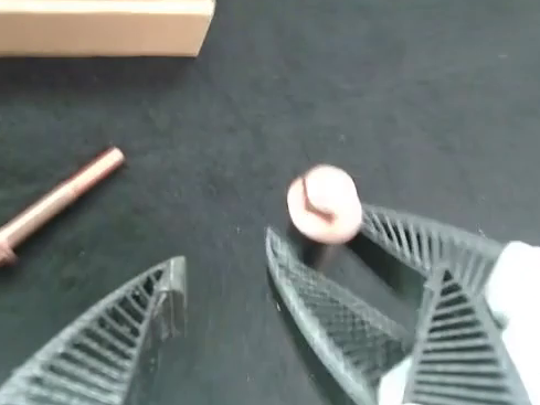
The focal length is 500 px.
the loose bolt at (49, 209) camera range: 20 centimetres
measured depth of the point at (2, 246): 18 centimetres
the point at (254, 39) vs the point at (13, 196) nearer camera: The point at (13, 196)
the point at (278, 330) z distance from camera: 22 centimetres
